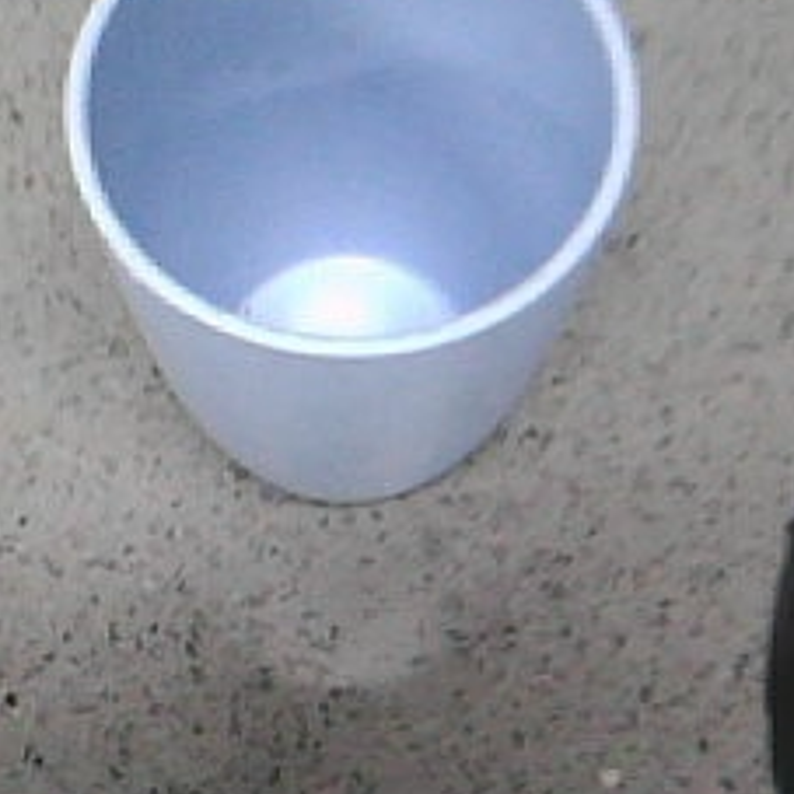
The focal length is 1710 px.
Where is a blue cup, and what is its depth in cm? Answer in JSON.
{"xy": [355, 96], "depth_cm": 29.6}
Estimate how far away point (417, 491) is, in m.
0.319
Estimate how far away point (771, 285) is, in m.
0.337
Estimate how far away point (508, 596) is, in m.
0.310
